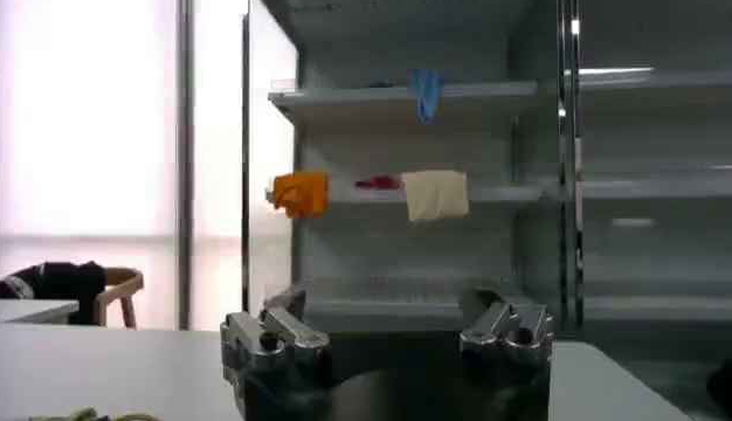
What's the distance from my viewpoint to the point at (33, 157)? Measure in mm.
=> 2197 millimetres
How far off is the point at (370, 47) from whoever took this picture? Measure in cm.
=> 168.1 centimetres
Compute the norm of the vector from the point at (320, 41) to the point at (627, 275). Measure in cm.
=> 156.7 centimetres
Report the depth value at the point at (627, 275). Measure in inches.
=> 57.1 inches
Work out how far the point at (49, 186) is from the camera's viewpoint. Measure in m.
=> 2.178 metres
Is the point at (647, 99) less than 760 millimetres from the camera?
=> no
